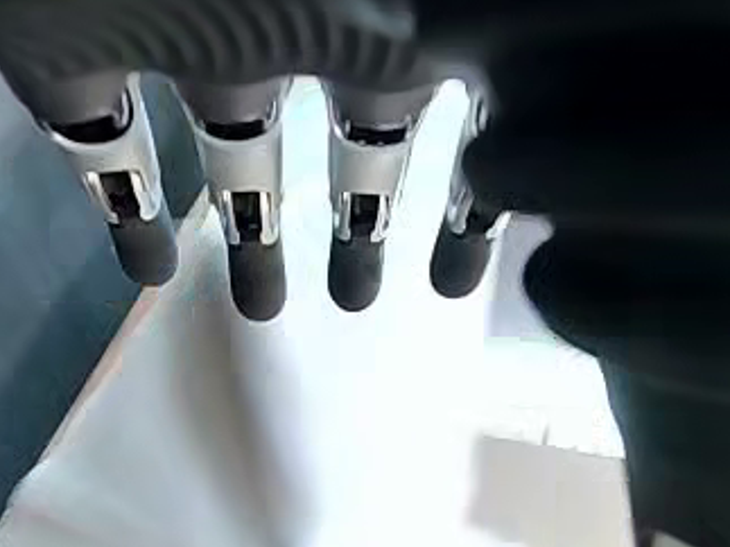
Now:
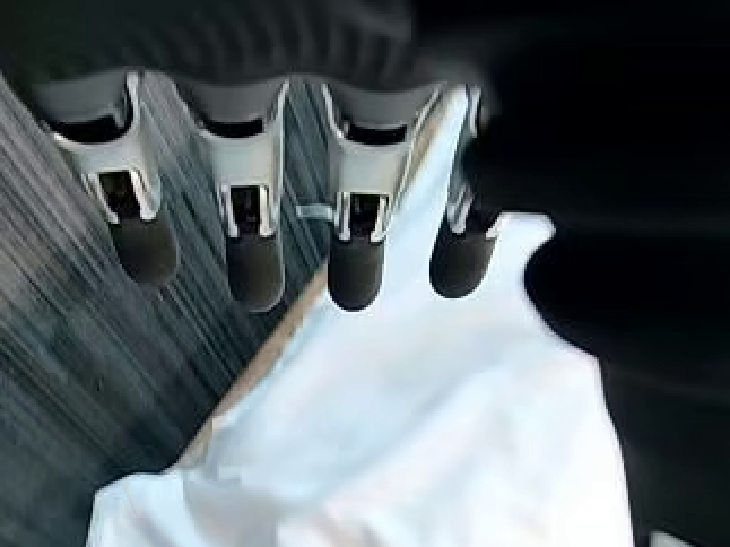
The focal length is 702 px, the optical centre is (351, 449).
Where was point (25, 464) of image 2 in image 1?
out of view
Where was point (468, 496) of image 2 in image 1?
[318, 473]
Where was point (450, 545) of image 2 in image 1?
[310, 511]
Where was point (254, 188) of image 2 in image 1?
on the gripper
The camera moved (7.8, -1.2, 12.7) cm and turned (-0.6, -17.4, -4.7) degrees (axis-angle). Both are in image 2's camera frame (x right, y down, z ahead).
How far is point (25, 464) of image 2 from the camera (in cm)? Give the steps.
Same point in image 1: out of view, so can't triangulate
Depth by eye ≈ 78.5 cm
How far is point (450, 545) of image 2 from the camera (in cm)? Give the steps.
Same point in image 1: (310, 511)
Lens distortion: small
With the camera's turn undone = (310, 511) rotated by (0.6, 17.4, 4.7) degrees = (522, 510)
Shift in x = 522 - 450 = 72 px
Pixels from centre = 522 - 351 = 171 px
Depth = (focal length × move right - pixels from centre × move ahead) / shift = (702 × 7.8 - 171 × 12.7) / 72 = (5475.6 - 2171.7) / 72 = 3303.9 / 72 = 45.9 cm
